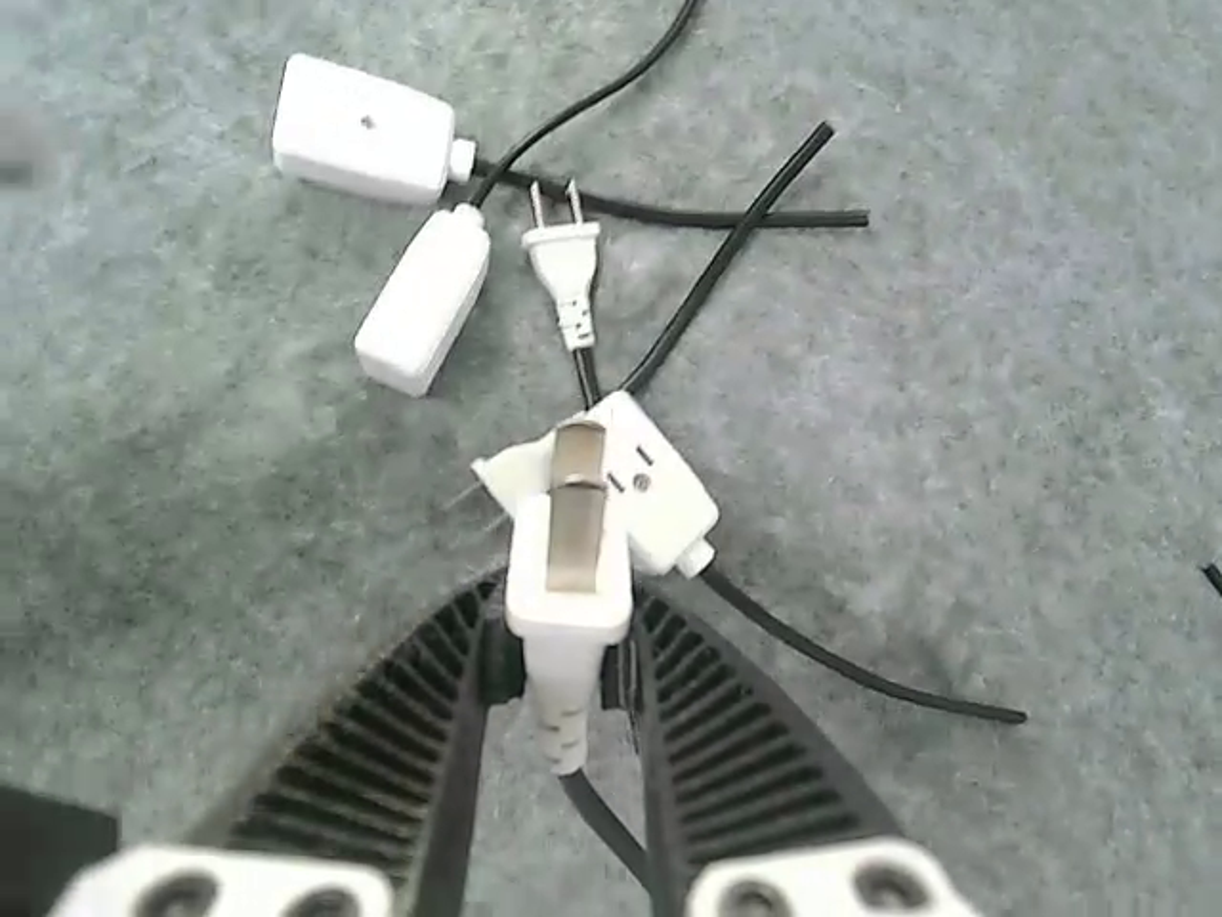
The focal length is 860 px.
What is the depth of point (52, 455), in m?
0.244
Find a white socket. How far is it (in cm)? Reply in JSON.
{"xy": [653, 493], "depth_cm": 24.4}
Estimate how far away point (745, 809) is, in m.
0.086
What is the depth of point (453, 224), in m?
0.249
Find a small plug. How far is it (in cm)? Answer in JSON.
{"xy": [564, 258], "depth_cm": 26.9}
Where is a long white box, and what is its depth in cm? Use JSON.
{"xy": [422, 300], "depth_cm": 24.0}
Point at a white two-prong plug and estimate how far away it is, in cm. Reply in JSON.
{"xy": [564, 581], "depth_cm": 12.1}
